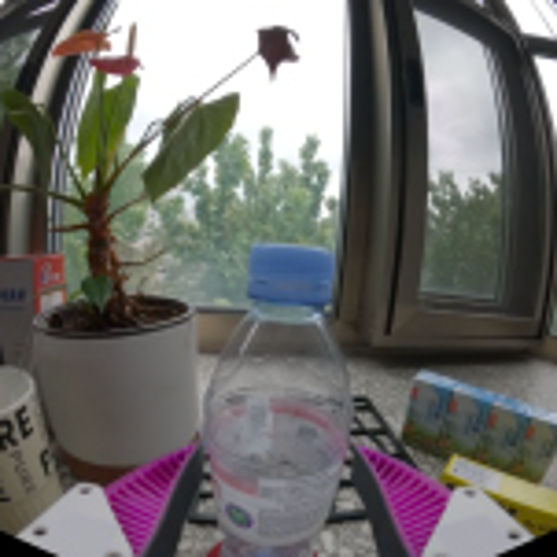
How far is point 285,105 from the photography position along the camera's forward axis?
24.62 inches

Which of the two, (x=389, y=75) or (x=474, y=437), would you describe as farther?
(x=389, y=75)

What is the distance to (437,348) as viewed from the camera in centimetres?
67.5

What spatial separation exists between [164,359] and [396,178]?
0.512 metres

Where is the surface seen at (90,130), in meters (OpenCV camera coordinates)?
(-0.231, -0.195, 0.320)

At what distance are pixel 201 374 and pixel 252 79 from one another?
61.1cm

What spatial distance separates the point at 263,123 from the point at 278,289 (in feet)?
2.027

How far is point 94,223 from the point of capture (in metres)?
0.266

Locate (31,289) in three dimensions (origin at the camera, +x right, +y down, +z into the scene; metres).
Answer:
(-0.254, 0.000, 0.260)

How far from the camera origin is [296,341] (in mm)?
106

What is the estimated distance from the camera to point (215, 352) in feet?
2.052

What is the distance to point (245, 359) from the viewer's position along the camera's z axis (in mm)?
108

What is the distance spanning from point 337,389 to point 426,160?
577 mm

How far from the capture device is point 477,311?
0.675 m

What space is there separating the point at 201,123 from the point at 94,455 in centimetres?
32.9

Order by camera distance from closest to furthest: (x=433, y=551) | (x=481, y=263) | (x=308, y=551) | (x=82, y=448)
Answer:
(x=433, y=551), (x=308, y=551), (x=82, y=448), (x=481, y=263)

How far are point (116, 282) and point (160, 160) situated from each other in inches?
4.90

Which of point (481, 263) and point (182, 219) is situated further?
point (481, 263)

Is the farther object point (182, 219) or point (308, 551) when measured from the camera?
point (182, 219)

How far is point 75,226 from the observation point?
0.258m

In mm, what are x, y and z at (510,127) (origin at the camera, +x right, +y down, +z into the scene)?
(656, -471, 655)

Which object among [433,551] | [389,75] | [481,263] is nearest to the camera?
[433,551]

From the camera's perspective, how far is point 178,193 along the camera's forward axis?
628 millimetres
